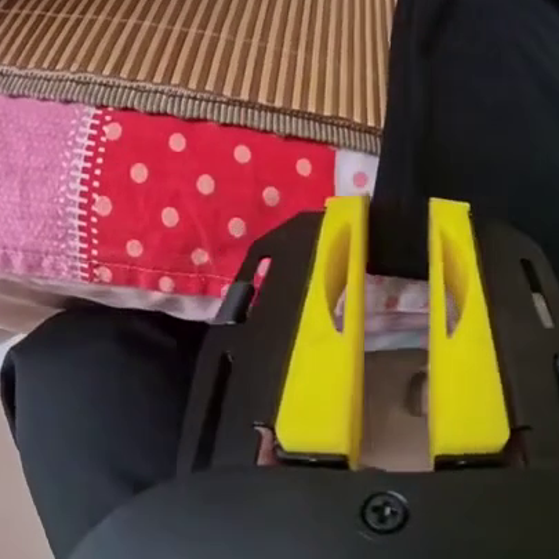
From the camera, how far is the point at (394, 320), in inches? 10.6 inches.
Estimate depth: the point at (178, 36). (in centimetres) 20.6 centimetres.
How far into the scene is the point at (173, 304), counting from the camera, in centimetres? 24.0 centimetres.
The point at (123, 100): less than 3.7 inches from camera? No.
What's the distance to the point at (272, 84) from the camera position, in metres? 0.210 metres.
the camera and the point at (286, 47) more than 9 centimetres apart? Yes.
